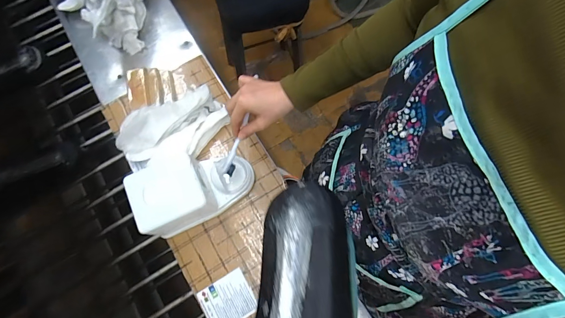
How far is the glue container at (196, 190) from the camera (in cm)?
51.0
